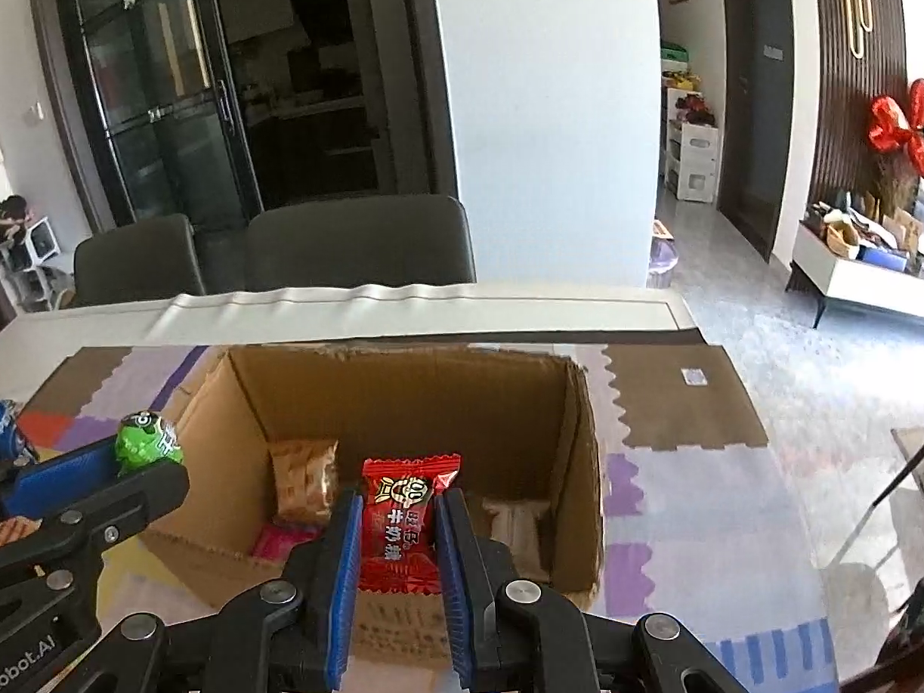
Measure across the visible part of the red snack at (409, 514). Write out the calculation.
Actual span ≈ 3.6 cm
Edges: (407, 592), (411, 459)
Span in the image = √((411 − 407)² + (592 − 459)²) = 133 px
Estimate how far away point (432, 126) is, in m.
1.156
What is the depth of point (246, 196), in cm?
151.6
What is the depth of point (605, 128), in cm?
104.8
